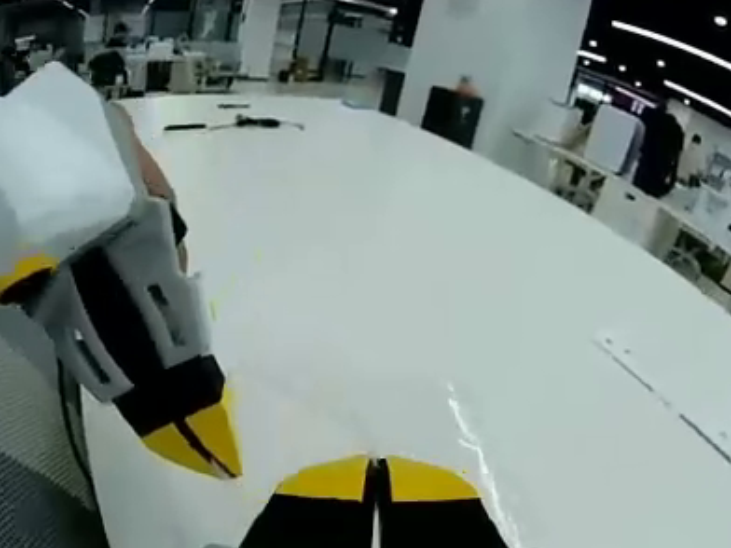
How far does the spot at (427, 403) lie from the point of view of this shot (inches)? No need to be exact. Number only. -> 13
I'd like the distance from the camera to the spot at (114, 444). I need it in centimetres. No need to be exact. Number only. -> 23
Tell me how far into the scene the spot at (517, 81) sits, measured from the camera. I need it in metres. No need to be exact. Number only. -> 2.17
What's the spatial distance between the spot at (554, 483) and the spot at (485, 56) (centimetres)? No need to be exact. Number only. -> 250
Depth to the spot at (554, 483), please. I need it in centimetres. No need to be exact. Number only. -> 27
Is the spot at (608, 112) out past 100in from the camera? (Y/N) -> N
